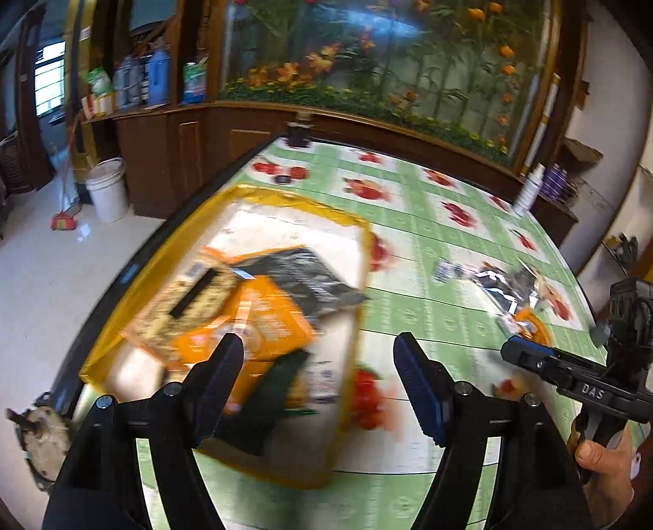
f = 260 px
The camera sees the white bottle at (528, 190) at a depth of 22 in.
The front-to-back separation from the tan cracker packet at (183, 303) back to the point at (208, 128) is 40 in.
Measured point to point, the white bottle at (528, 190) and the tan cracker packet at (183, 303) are 33 in apart.
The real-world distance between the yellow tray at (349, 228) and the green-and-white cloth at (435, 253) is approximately 6 in.
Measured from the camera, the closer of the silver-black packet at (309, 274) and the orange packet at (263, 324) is the orange packet.
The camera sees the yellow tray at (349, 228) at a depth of 13 in.
